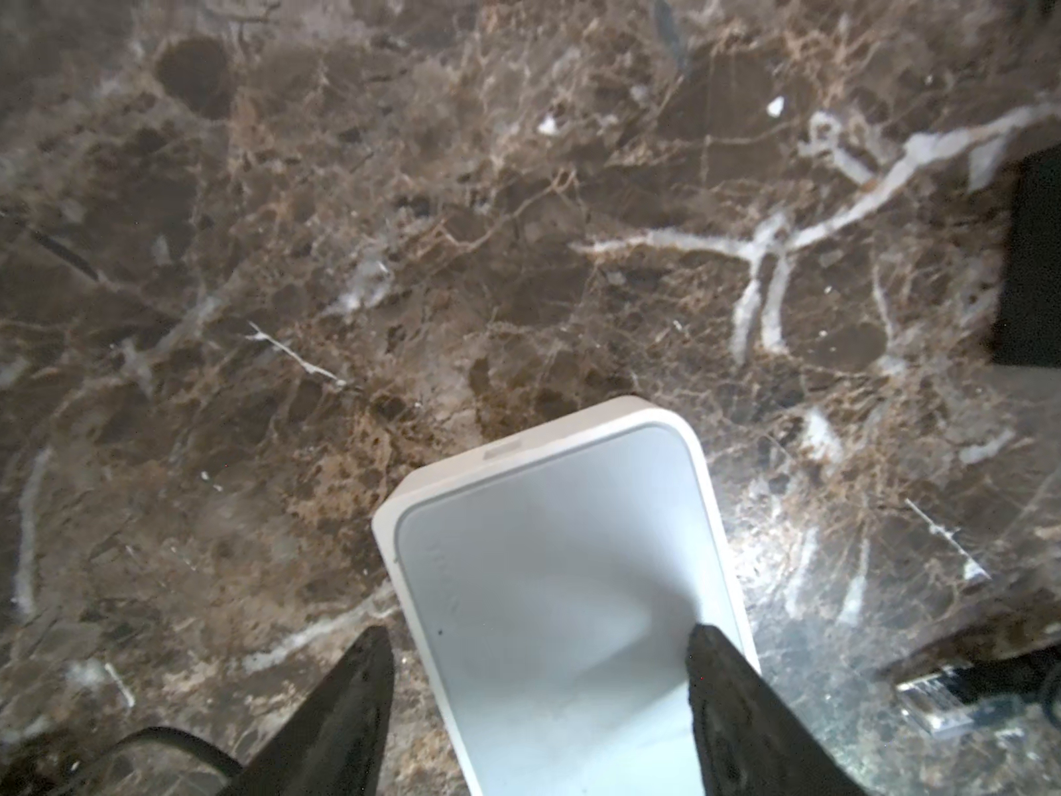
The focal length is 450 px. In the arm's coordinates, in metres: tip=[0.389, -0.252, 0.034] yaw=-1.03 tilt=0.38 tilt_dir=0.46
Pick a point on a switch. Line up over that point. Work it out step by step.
Switch: pixel (556, 525)
Where the gripper would land: (534, 652)
Error right in the picture ~ 0.005 m
Error up in the picture ~ 0.025 m
Picture right, in the arm's axes = (cos(yaw), sin(yaw)) = (cos(-1.03), sin(-1.03)) = (0.515, -0.857)
Picture up, in the arm's axes = (-sin(yaw), cos(yaw)) = (0.857, 0.515)
Move = error right * picture right + error up * picture up = 0.005 * (0.515, -0.857) + 0.025 * (0.857, 0.515) = (0.024, 0.009) m
Target = tip + move = (0.389, -0.252) + (0.024, 0.009) = (0.413, -0.243) m
Length of the move = sqrt(0.024**2 + 0.009**2) = 0.026 m
Lined up before moving (within 0.02 m)? 0.026 >= 0.02, so no
